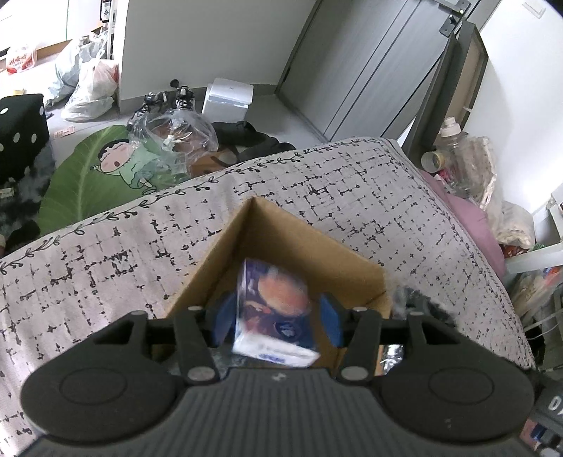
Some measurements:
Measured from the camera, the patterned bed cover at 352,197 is 38.5 cm away.
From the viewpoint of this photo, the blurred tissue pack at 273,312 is 13.9 cm away.
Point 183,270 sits 24.5 cm from the camera.
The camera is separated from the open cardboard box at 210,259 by 17.6 cm.
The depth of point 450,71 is 45.5 cm.
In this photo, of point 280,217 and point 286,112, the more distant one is point 286,112.
